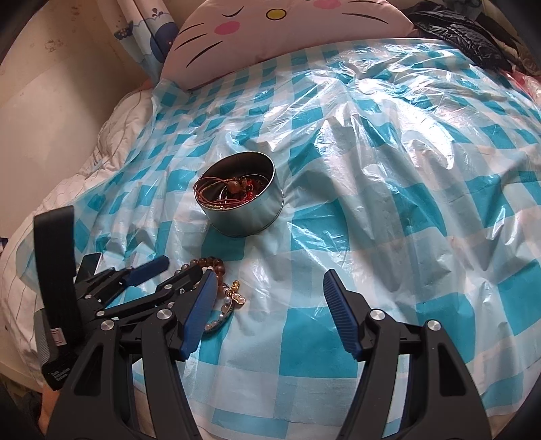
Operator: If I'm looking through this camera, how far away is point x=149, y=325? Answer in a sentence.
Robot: The scene depth at point x=149, y=325 is 2.5 inches.
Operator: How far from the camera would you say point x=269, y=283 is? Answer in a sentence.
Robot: From where the picture was taken, point x=269, y=283 is about 7.2 inches away.
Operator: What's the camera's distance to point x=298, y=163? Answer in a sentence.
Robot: Measured from the camera, point x=298, y=163 is 9.8 inches away.
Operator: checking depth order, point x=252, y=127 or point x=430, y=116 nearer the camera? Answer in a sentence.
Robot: The nearer to the camera, of point x=252, y=127 and point x=430, y=116, is point x=430, y=116.
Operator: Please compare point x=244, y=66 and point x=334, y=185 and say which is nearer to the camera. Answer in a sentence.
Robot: Of point x=244, y=66 and point x=334, y=185, the shallower in depth is point x=334, y=185.
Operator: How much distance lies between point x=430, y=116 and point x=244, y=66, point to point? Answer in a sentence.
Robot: The real-world distance between point x=430, y=116 and point x=244, y=66 is approximately 28.7 inches.
